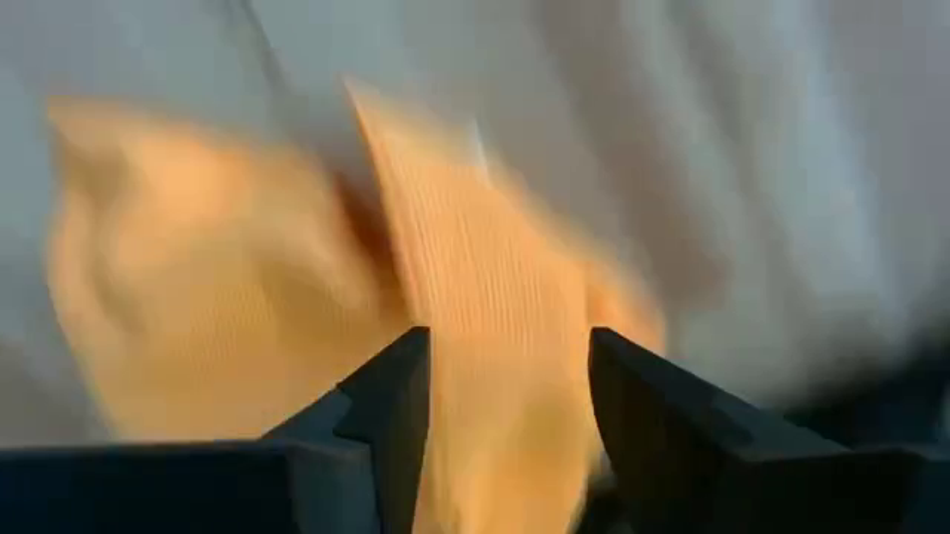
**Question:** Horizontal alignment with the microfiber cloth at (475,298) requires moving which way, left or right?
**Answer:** left

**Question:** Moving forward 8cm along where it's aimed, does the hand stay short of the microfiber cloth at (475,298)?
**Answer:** No

